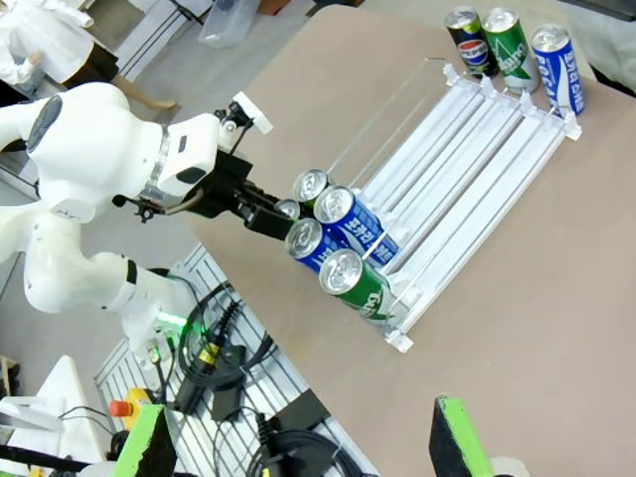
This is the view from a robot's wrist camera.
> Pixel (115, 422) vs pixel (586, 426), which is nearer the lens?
pixel (586, 426)
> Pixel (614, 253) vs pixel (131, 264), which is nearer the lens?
pixel (614, 253)
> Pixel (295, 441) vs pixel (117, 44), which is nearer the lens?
pixel (295, 441)
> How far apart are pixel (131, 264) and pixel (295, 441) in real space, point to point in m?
0.486 metres
